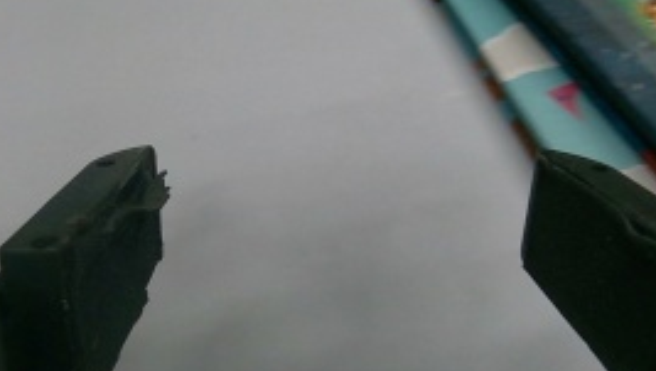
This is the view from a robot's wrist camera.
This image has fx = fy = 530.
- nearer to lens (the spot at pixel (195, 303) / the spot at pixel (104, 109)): spot at pixel (195, 303)
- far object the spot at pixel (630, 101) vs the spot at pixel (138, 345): spot at pixel (630, 101)
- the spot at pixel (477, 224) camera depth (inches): 5.4
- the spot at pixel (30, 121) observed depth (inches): 5.4
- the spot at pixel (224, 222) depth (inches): 5.1
